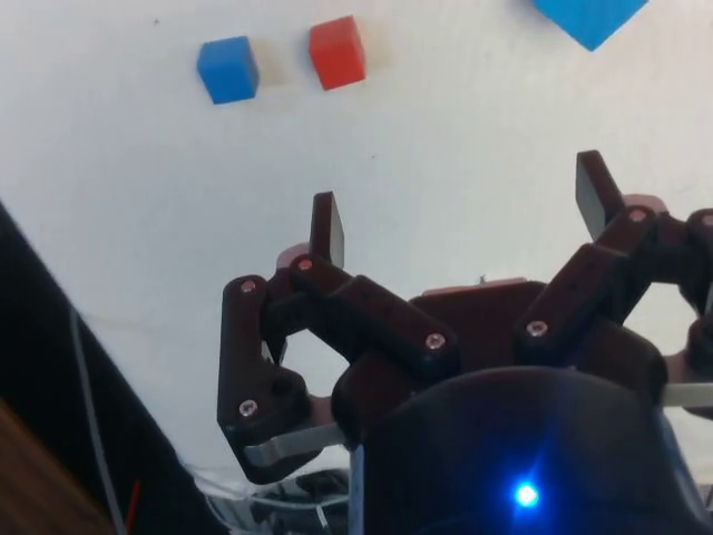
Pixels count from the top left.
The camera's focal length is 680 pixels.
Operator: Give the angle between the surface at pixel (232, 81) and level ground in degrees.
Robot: 5°
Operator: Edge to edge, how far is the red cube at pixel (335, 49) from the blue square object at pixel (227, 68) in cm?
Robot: 4 centimetres
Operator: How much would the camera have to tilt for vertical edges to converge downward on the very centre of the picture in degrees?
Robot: 45°
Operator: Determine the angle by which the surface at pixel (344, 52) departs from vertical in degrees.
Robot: 88°
